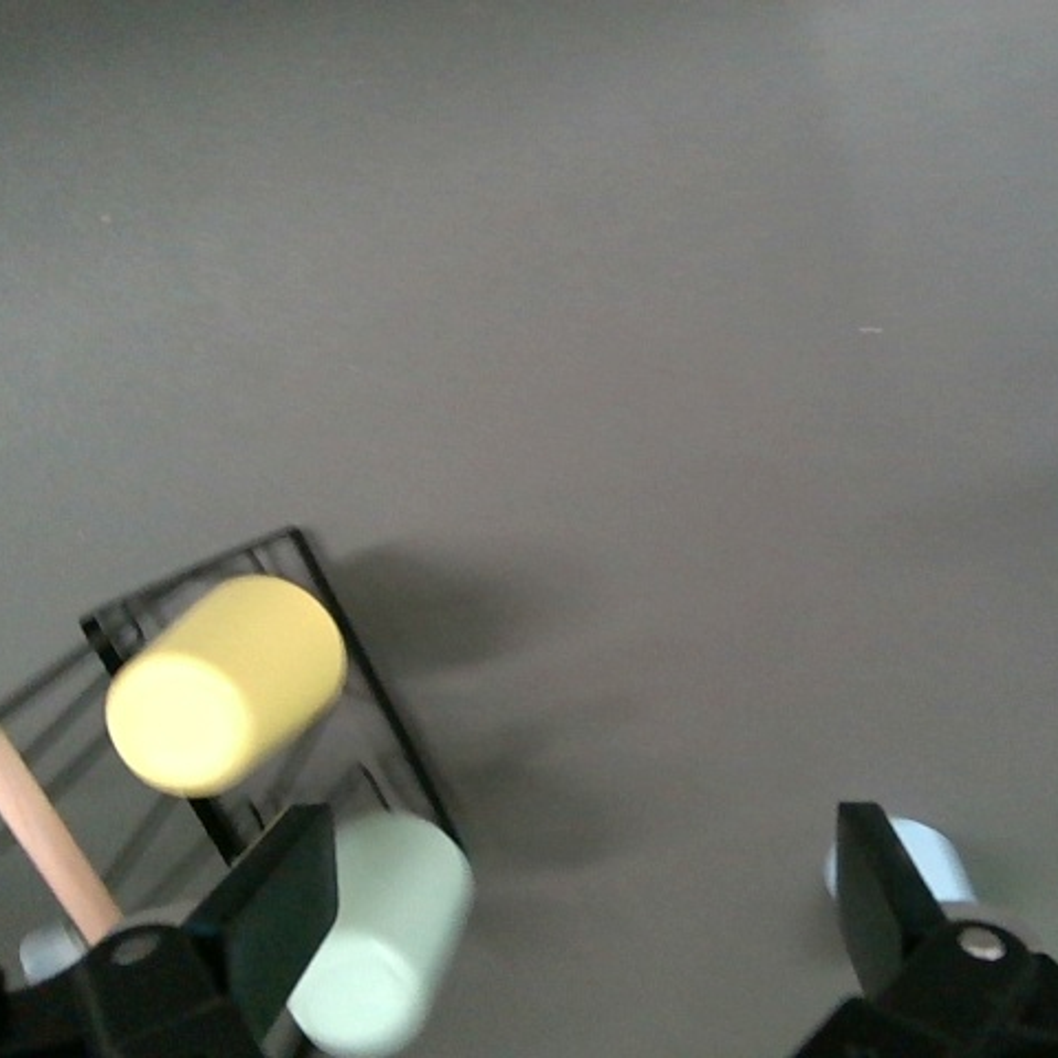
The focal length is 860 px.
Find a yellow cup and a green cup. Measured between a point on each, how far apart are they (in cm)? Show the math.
Yellow cup: at (223, 684), depth ≈ 32.6 cm
Green cup: at (389, 935), depth ≈ 36.3 cm
Gap across the image ≈ 12.6 cm
Depth gap = 36.3 - 32.6 = 3.7 cm
Total distance = sqrt(gap across the image^2 + depth gap^2) = sqrt(12.6^2 + 3.7^2) = 13.1 cm
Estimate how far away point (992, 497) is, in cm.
47.4
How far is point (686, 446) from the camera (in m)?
0.460
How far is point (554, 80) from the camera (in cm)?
40.8
